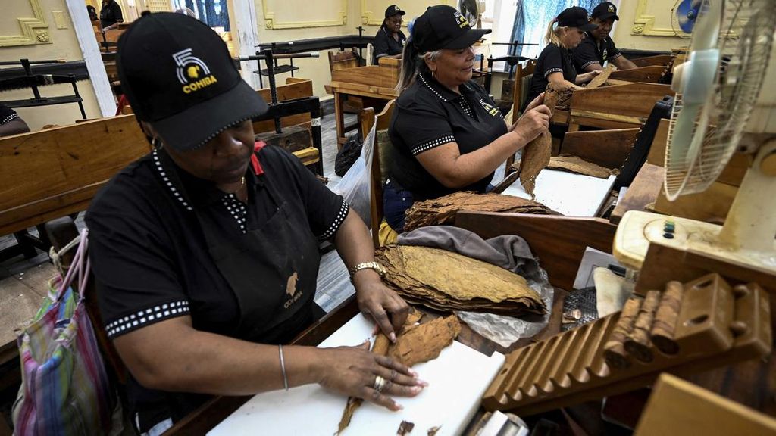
Tell me how much more distant the striped fabric bag near x=63, y=365 is than the black baseball cap near x=183, y=79. Reply in plain English.
by 15.1 cm
Tell me how much more distant the grey cloth near x=497, y=256 is than pixel x=152, y=49. Reply in plain English.
by 35.8 cm
Tell me how much more distant pixel x=229, y=263 is than pixel x=174, y=111. Reply in plain English.
by 12.9 cm
How far is pixel x=130, y=307 from where the picture was taken? Reply in plain English.
Maybe 76.4 cm.
Straight-line distance, the black baseball cap near x=183, y=79 to the striped fabric bag near x=63, y=365? Reply in plain English.
It's about 60.4 cm.
What's the distance between the grey cloth near x=497, y=256 and pixel x=174, y=111? Reply in plain English.
Straight line: 73.6 cm.
Straight-line distance, pixel x=152, y=49 to pixel x=229, y=263? Reply in plain English.
Best guess: 39.0 cm.
